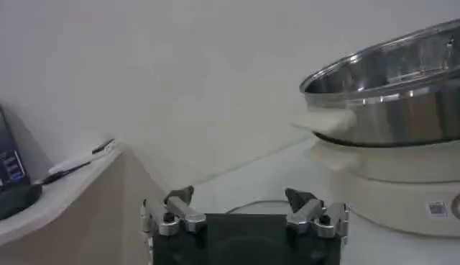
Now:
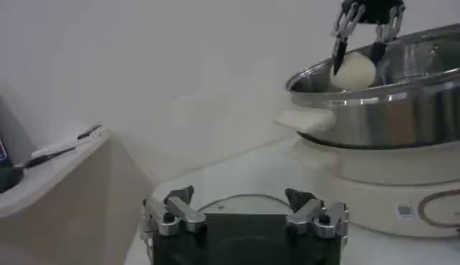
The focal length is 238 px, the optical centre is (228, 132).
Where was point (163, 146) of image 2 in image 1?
[176, 156]
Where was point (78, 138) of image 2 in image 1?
[93, 152]
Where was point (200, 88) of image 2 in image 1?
[210, 96]
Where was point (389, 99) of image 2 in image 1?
[411, 95]
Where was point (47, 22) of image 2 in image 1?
[60, 42]
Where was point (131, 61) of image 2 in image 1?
[141, 74]
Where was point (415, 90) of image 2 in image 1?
[438, 84]
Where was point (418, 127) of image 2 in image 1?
[445, 121]
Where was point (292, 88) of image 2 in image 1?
[306, 90]
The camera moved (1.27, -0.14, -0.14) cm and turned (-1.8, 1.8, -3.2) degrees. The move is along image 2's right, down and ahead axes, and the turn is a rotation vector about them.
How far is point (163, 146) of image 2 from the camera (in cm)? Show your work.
Match in image 1: (176, 156)
Lens distortion: small
With the camera's turn undone = (176, 156) rotated by (1.8, -1.8, 3.2) degrees = (167, 145)
Shift in x = 167 − 163 = 4 px, too small to triangulate
Depth ≈ 72.1 cm
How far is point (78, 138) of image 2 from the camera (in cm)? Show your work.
Match in image 1: (93, 152)
Lens distortion: small
With the camera's turn undone = (93, 152) rotated by (1.8, -1.8, 3.2) degrees = (82, 137)
Shift in x = 82 − 78 = 4 px, too small to triangulate
Depth ≈ 62.5 cm
